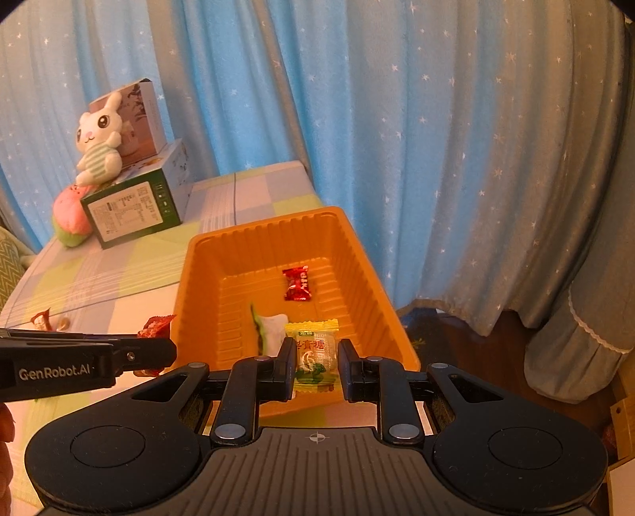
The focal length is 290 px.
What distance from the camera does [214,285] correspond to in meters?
0.387

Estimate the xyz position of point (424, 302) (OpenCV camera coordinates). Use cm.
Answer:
(45.4, 11.6, 120.1)

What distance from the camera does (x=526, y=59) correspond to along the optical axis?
0.486 m

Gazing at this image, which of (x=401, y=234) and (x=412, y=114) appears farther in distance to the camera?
(x=401, y=234)

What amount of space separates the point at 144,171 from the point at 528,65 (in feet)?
3.179

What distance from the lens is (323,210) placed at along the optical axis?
1.318 feet

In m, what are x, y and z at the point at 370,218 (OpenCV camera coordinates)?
(0.169, -0.174, 0.914)

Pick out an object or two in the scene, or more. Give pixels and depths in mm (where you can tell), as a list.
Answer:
- star-printed blue curtain (396, 119): 664 mm
- white plush rabbit (97, 139): 426 mm
- yellow-and-clear plastic-wrapped sweet (315, 349)

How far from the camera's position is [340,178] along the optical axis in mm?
853

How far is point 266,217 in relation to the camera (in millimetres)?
530

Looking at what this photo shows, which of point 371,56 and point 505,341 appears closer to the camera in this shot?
point 371,56

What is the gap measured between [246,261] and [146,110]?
1.480 feet

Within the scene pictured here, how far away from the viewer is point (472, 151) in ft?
2.400

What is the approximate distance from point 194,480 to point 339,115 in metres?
0.827

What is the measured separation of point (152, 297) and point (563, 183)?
1154 mm

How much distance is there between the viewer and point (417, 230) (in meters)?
0.945

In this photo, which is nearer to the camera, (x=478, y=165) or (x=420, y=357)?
(x=478, y=165)

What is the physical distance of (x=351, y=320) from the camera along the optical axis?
0.335m
